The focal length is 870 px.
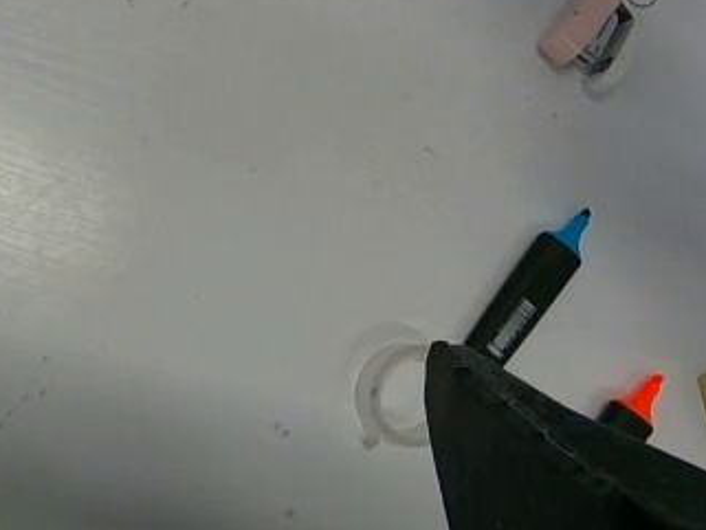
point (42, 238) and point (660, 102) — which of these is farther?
point (660, 102)

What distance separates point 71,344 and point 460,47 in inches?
9.85

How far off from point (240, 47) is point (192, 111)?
0.041 m

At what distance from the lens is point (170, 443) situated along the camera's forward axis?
1.316 ft

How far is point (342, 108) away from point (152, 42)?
100mm

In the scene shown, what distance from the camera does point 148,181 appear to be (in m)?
0.401

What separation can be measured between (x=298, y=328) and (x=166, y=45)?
0.497ft

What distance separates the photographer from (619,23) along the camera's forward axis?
0.475 m

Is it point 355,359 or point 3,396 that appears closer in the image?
point 3,396

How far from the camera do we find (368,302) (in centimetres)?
43.9

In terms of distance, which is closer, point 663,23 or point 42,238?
point 42,238

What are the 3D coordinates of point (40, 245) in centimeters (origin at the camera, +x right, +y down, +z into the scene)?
(-14.3, -0.9, 38.2)

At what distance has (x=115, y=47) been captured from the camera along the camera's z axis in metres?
0.397

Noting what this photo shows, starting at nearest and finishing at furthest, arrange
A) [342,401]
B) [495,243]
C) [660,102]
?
[342,401], [495,243], [660,102]

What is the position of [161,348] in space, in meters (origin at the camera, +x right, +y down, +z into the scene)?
(-0.091, 0.040, 0.401)

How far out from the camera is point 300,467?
0.424 metres

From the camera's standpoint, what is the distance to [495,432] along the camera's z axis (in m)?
0.113

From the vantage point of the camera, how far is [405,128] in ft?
1.476

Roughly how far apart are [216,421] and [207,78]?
16.5 cm

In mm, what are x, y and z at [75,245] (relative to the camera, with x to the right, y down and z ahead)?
(-128, -9, 388)

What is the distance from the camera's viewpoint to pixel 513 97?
47.3 centimetres

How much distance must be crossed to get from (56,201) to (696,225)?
1.143ft

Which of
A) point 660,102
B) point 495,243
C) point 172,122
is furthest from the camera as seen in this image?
point 660,102
